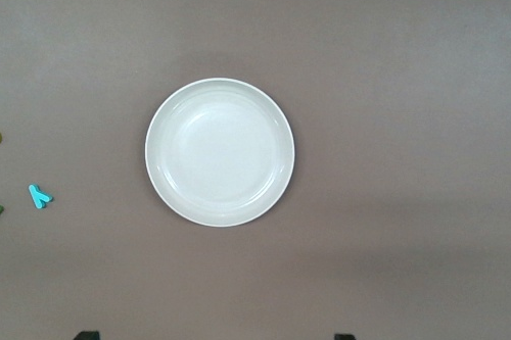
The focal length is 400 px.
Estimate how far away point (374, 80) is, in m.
0.53
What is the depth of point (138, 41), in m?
0.52
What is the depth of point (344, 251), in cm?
58.3
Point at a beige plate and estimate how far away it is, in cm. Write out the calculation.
Location: (220, 151)
Edges: (144, 152), (294, 152)
Size in the image = 294 - 144 = 150 px
Actual size ≈ 19.9 cm
Depth = focal length · actual size / size in the image = 400 · 19.9 / 150 = 53.1 cm
